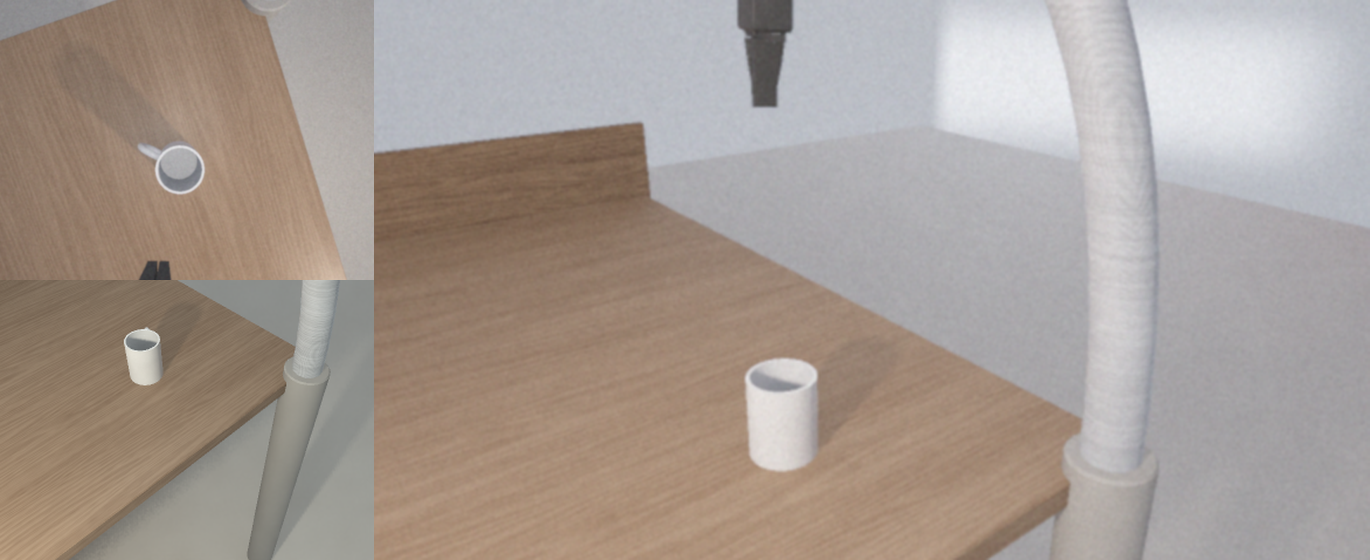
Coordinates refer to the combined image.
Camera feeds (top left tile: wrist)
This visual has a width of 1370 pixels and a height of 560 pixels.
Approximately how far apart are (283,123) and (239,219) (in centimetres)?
18.3

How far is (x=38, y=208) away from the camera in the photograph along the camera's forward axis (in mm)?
448

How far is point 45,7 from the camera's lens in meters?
1.260

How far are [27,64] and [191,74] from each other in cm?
27.3

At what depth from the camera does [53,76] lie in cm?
43.3

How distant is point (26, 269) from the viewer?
454 mm

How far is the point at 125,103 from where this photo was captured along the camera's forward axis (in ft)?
1.453

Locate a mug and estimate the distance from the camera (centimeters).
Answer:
(176,166), 45.1 centimeters

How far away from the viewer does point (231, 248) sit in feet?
1.545

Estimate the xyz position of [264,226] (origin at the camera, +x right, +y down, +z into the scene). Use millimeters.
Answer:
(137, 153, 471)

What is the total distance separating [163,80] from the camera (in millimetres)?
444

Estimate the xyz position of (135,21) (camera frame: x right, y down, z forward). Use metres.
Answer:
(-0.087, -0.197, 0.434)

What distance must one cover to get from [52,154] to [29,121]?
0.067 metres

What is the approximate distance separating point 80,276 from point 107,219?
0.115 meters

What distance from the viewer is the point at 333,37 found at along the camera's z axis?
4.415 ft
